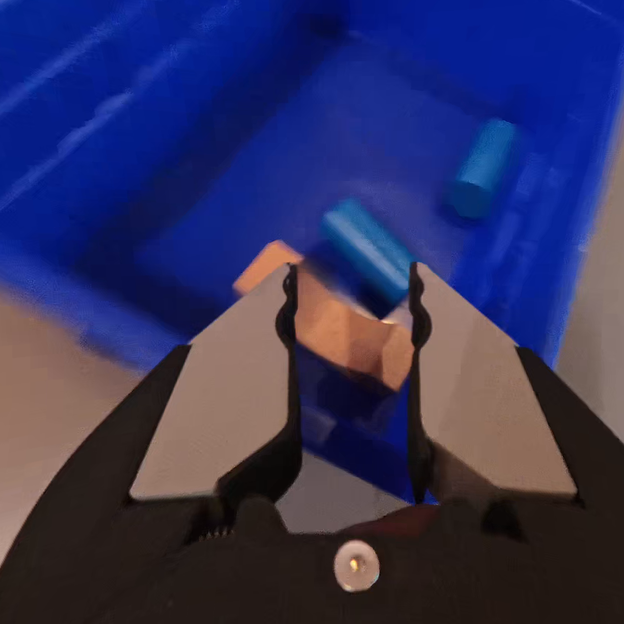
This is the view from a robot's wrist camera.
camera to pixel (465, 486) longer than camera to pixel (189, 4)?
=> Nope
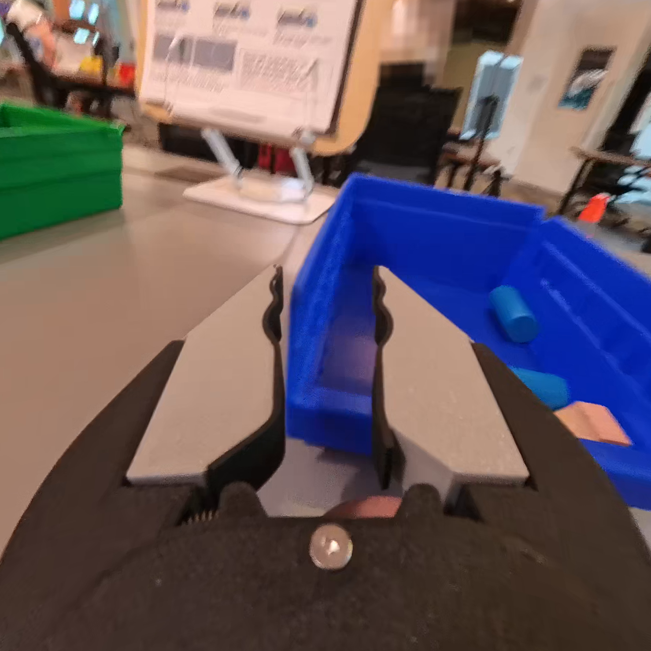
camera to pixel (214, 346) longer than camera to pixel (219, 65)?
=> Nope
